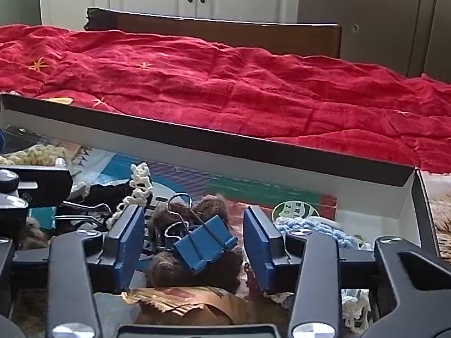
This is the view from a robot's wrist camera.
From the image, the width of the blue binder clip is estimated at 0.017 meters.
